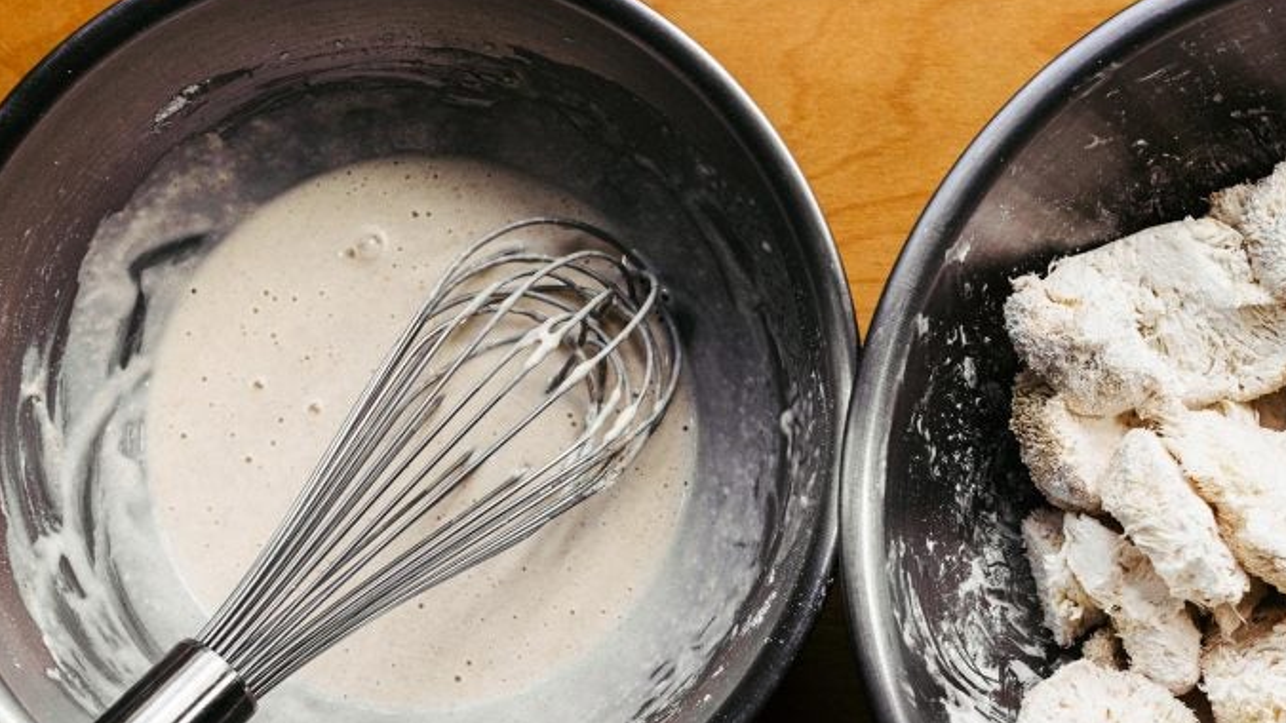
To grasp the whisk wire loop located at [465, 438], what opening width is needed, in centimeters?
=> Probably around 6.0 cm.
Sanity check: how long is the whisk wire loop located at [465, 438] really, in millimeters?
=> About 151 mm.
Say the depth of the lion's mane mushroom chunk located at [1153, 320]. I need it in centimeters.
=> The camera is 45.3 cm from the lion's mane mushroom chunk located at [1153, 320].
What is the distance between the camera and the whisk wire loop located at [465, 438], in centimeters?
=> Its depth is about 51.7 cm.
